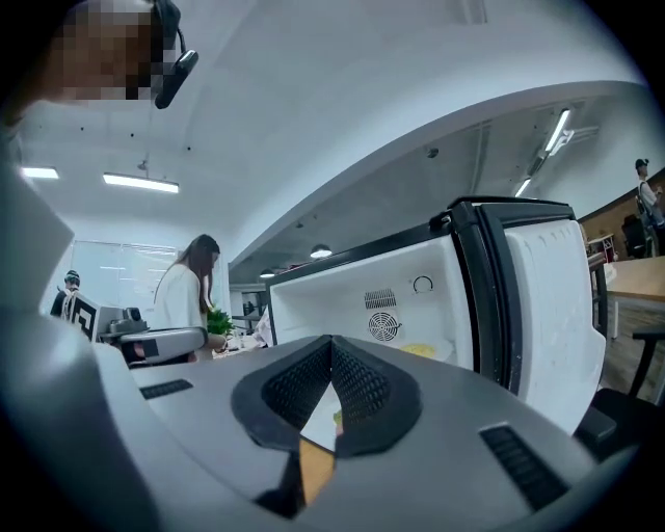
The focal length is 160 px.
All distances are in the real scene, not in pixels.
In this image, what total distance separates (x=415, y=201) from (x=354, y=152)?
8.532ft

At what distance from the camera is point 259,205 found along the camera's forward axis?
7.379ft

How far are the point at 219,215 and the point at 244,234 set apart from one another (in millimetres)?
1124

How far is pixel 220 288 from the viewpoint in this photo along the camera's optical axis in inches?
109.73

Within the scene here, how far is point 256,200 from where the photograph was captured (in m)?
2.34

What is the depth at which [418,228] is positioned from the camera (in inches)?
7.17

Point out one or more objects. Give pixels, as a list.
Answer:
- yellow food [421, 352]

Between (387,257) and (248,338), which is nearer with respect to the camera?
(387,257)

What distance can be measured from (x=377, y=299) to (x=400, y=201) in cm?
335.2

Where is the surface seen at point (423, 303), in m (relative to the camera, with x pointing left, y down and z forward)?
(-0.220, 0.103, 0.348)

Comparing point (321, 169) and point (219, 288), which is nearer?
point (321, 169)

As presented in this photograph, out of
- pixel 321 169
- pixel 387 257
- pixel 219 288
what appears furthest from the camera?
pixel 219 288

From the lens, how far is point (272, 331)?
1.159 feet

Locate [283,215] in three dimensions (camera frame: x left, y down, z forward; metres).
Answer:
(0.602, -0.554, 1.802)

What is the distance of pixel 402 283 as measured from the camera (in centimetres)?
38.2

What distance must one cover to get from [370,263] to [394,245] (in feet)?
0.14

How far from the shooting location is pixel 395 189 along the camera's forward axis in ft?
9.15

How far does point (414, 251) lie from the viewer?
0.19 metres
